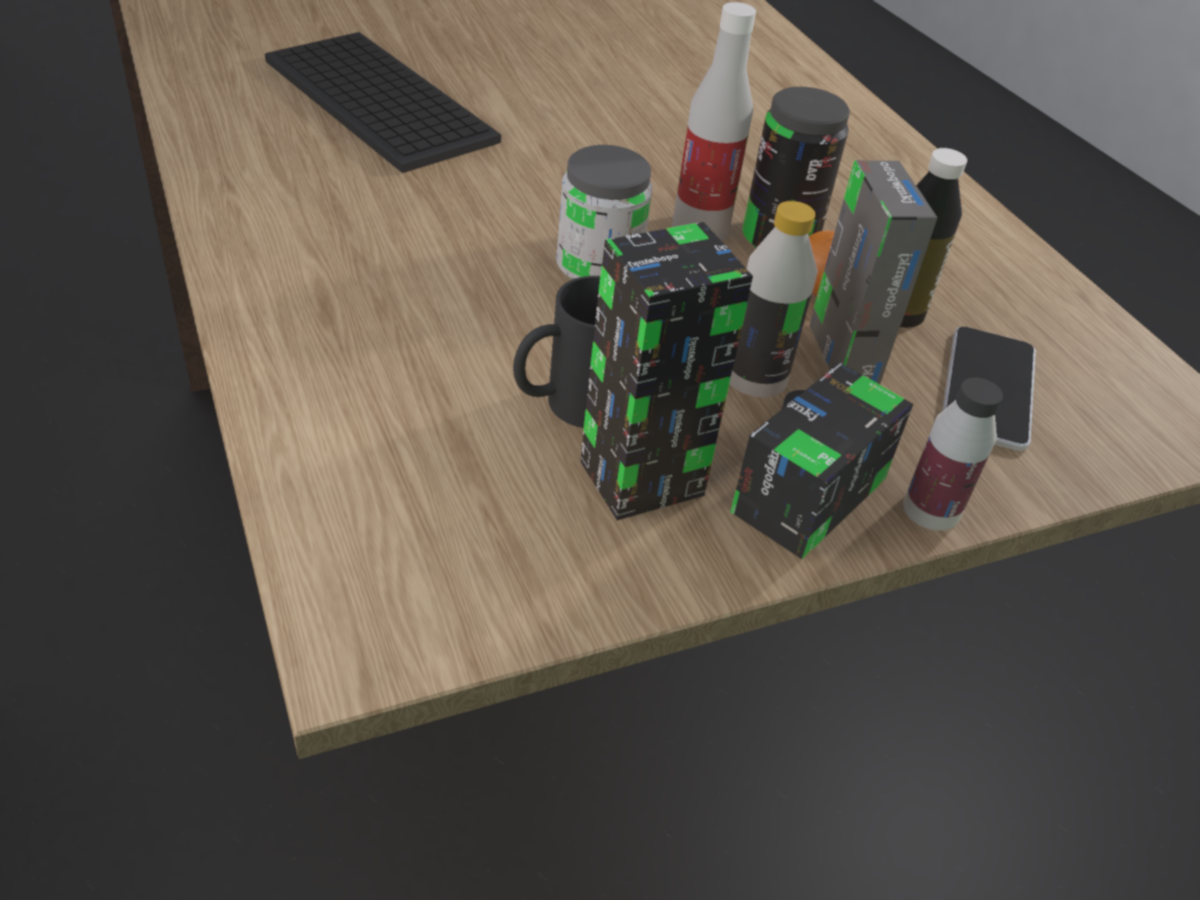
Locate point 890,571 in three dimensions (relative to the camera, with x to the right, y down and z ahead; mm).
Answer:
(220, 92, 850)

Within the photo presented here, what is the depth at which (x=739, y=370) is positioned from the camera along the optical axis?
38.31 inches

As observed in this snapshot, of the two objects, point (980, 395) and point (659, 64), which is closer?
point (980, 395)

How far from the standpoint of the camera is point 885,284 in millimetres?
930

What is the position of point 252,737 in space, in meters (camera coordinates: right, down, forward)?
(-0.542, 0.448, 1.753)

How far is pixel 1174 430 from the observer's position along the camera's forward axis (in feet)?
3.285

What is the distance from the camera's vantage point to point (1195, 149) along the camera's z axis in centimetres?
319.9

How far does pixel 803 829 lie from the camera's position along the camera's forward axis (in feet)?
5.659

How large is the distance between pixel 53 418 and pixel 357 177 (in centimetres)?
134.3

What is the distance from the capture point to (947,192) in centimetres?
98.8

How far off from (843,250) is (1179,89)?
2.776 metres

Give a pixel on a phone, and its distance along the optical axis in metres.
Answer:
(1001, 369), 1.030 metres

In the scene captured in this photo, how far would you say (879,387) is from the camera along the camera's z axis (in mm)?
873

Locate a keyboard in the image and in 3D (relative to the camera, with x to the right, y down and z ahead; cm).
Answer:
(383, 101), at (-24.6, -39.6, 127.8)

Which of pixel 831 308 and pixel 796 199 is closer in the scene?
pixel 831 308

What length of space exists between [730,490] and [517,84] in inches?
27.80

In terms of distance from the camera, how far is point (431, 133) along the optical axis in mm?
1232

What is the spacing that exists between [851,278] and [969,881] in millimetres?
1128

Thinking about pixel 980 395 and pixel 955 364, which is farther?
pixel 955 364
